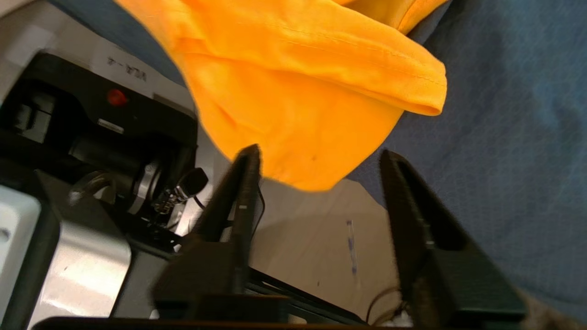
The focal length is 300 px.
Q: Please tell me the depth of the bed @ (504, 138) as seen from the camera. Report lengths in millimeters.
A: 181 millimeters
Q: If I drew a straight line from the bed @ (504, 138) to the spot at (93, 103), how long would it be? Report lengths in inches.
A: 21.7 inches
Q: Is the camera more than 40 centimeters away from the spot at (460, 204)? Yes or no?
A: no
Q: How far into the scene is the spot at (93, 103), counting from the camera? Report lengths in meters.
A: 0.479 meters
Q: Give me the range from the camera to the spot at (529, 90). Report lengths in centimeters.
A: 16.7 centimeters
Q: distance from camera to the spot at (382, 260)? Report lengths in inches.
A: 37.0 inches
